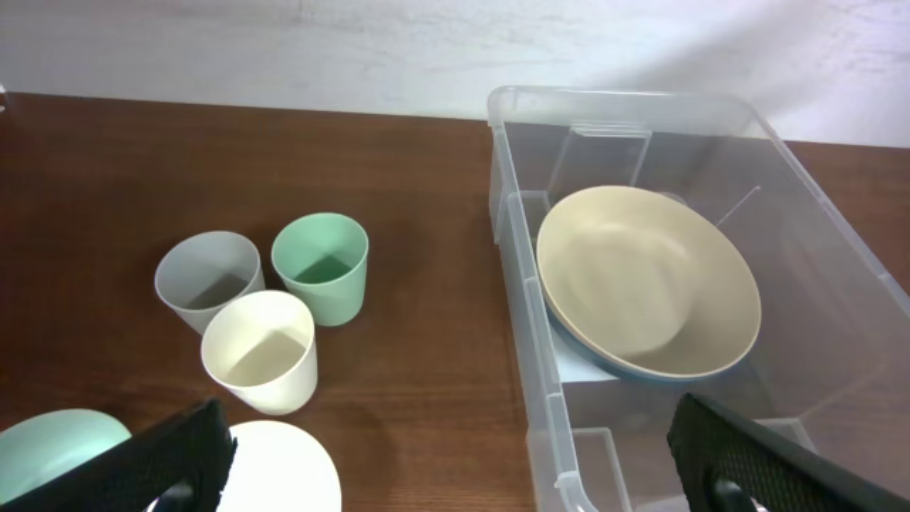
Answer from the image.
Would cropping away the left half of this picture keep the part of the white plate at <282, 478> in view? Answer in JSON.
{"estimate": "no"}
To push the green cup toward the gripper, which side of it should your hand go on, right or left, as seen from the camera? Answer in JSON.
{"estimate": "left"}
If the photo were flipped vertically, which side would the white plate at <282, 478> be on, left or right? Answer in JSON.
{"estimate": "left"}
